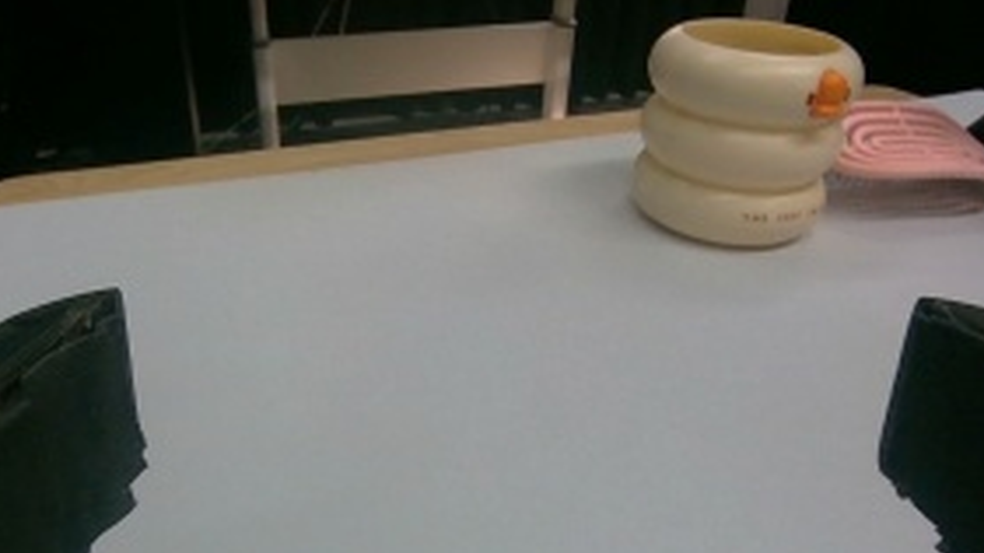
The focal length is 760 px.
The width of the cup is 0.099 m.
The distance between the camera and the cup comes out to 0.364 m.
